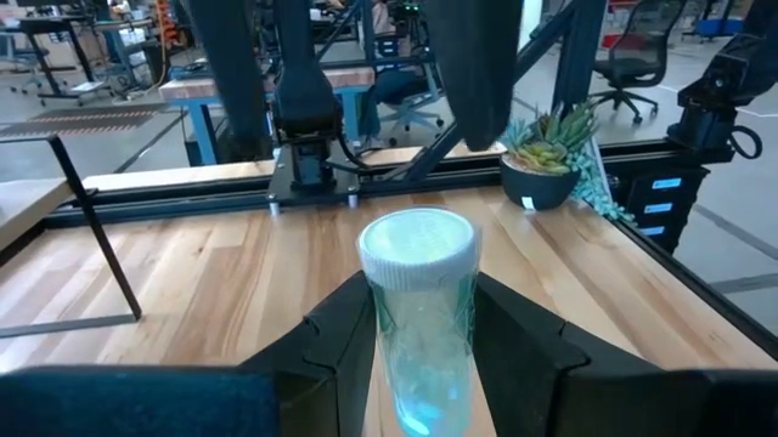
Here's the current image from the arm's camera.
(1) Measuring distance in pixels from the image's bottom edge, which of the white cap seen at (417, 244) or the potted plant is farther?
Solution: the potted plant
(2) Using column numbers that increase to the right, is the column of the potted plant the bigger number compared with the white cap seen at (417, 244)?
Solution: yes
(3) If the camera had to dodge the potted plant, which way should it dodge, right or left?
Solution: left
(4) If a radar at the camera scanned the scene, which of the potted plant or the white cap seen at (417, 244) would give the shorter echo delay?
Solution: the white cap
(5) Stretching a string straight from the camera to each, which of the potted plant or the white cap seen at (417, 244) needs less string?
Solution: the white cap
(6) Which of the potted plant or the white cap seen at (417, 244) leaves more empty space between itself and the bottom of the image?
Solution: the potted plant
